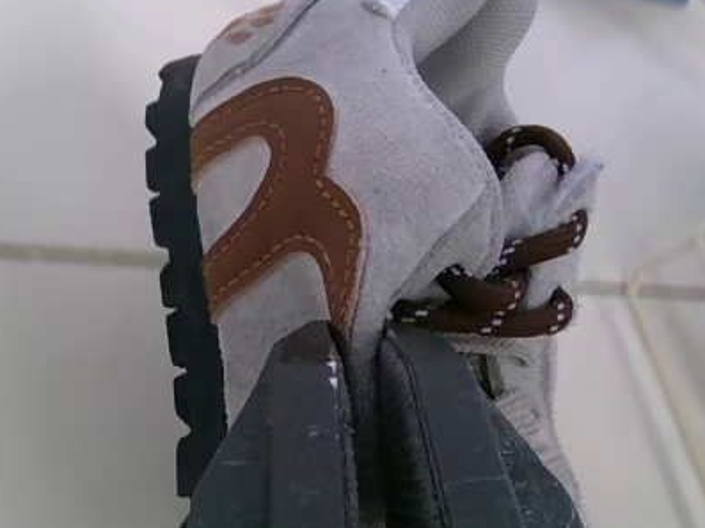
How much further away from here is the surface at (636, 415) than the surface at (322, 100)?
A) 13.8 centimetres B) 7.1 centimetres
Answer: A
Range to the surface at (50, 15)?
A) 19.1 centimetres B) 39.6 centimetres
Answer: A
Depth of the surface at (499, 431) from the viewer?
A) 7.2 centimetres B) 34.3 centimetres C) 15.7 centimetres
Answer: A
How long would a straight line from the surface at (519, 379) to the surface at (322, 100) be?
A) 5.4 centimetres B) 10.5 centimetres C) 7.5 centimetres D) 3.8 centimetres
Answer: A
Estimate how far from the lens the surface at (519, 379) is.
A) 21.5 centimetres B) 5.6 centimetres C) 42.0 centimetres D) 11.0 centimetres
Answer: D
